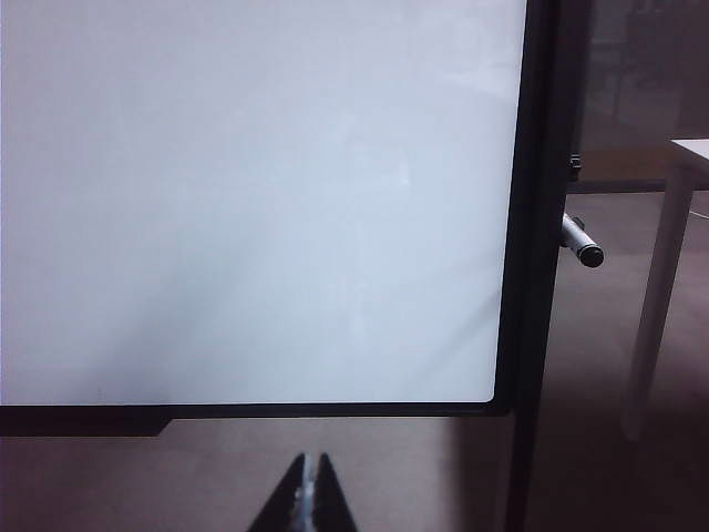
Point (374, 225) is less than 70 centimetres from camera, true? Yes.
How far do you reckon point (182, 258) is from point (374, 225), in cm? Best guess: 16.2 centimetres.
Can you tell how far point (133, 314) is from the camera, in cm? 44.0 centimetres from the camera.
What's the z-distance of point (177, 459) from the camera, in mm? Point (177, 459) sits about 1341 millimetres away.
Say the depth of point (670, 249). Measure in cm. 111.5 centimetres, roughly.
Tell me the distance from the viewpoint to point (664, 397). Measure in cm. It's 143.7 centimetres away.
